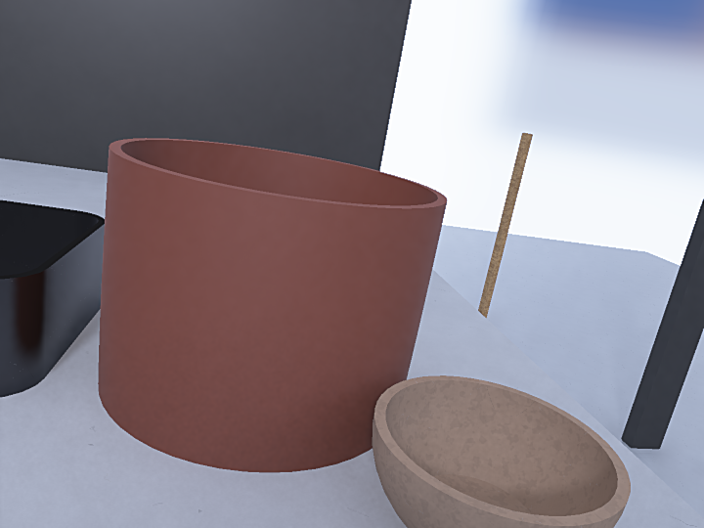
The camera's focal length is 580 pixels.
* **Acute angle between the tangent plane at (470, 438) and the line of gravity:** 31 degrees
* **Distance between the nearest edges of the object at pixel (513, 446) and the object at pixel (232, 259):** 1.0 cm
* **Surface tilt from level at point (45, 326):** 90 degrees
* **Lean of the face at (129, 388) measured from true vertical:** 1 degree
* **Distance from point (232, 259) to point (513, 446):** 16.1 cm
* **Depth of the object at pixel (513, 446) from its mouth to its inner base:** 4.0 cm
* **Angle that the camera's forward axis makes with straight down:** 75 degrees
